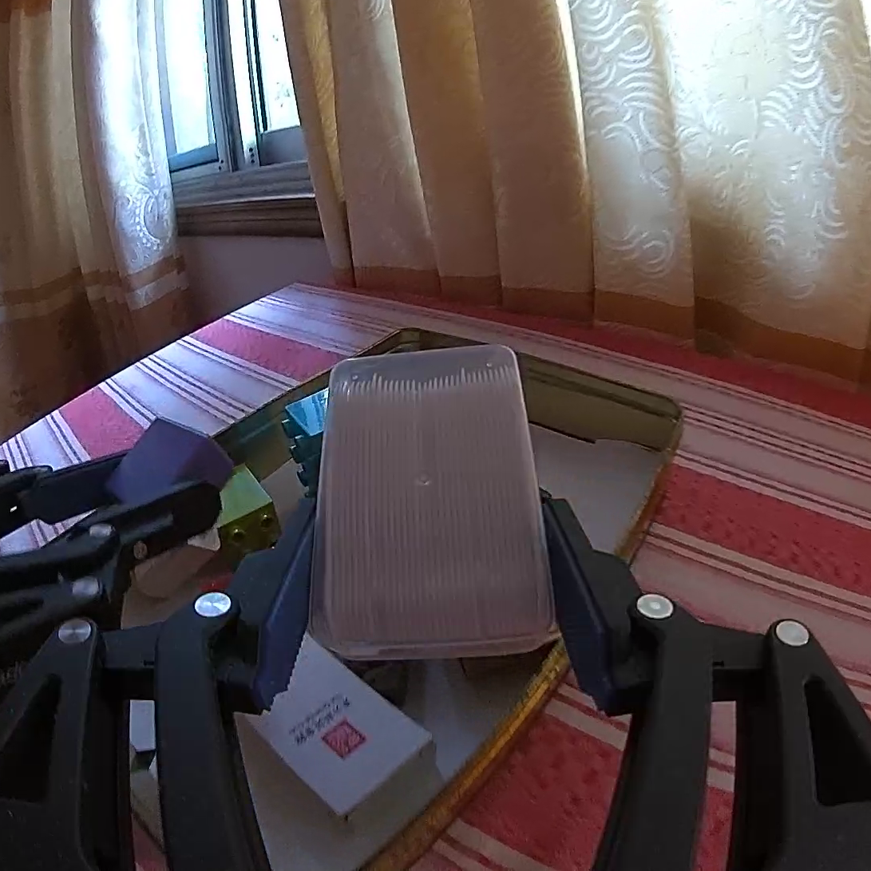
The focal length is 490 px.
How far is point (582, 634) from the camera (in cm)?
7.7
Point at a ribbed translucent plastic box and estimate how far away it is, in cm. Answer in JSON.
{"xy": [430, 559], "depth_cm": 9.9}
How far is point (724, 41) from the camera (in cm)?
25.2
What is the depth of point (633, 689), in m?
0.060
